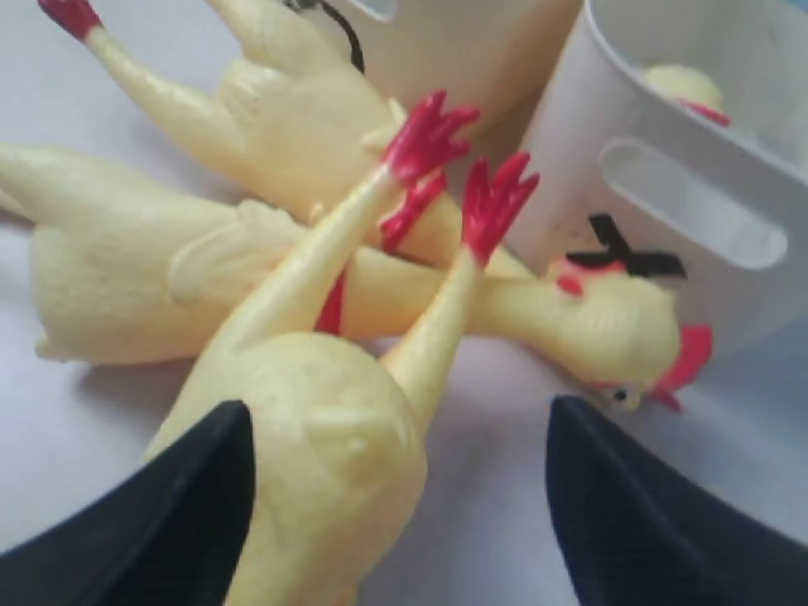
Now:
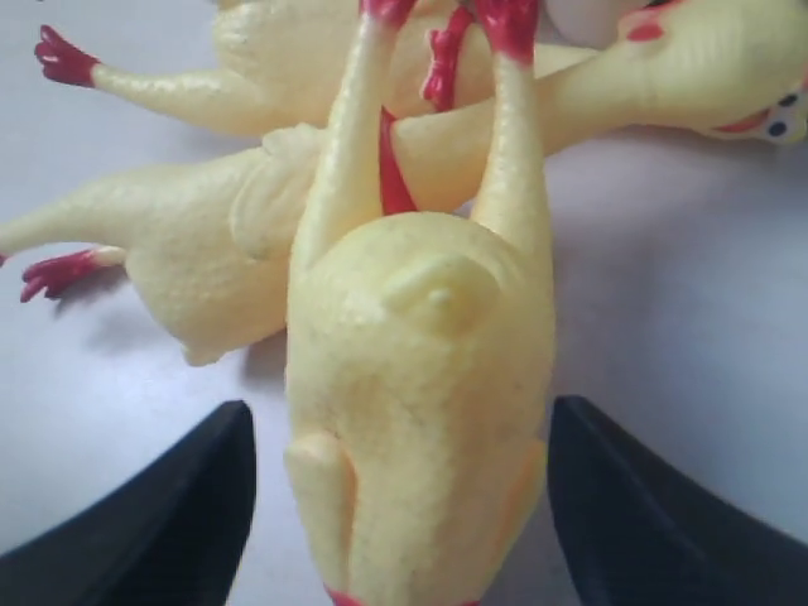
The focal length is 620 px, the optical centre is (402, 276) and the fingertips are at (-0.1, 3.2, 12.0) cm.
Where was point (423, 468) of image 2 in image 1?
[259, 581]
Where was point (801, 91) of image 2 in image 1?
[651, 383]
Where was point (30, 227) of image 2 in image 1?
out of view
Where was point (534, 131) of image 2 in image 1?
[463, 319]
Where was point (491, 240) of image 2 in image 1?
[405, 404]
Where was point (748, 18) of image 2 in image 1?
[641, 317]
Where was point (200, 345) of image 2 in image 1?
[63, 344]
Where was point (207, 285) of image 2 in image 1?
[113, 301]
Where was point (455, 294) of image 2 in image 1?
[370, 451]
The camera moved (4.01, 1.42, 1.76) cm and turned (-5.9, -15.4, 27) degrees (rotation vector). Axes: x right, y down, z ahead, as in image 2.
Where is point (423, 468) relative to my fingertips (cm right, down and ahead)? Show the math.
Match in image 1: (259, 581)
Lens distortion: small
With the camera's turn undone = (259, 581) rotated by (5.9, 15.4, -27) degrees = (557, 500)
Parallax in x = 557 - 423 = 134 px
Pixels from centre = 557 - 402 = 155 px
Depth = (focal length · move right - pixels from centre · move ahead) / parallax = (620 · 4.01 - 155 · 1.76) / 134 = (2486.2 - 272.8) / 134 = 2213.4 / 134 = 16.5 cm
Right of the camera = (x - centre x) · depth / focal length = (423 - 402) · 16.5 / 620 = 0.6 cm
Down from the camera = (y - centre y) · depth / focal length = (468 - 276) · 16.5 / 620 = 5.1 cm
Offset = (right, down, depth) - fingertips = (0.6, 5.1, 16.5) - (-0.1, 3.2, 12.0) = (0.7, 1.9, 4.5) cm
Would the fingertips close on that exact spot? no
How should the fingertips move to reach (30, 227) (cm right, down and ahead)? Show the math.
Match in image 1: out of view, so can't triangulate
Depth ≈ 26.2 cm
Right of the camera ≈ -15.5 cm
Down from the camera ≈ -2.0 cm
Offset = (right, down, depth) - fingertips = (-15.5, -2.0, 26.2) - (-0.1, 3.2, 12.0) = (-15.4, -5.2, 14.2) cm
Would the fingertips close on that exact spot? no
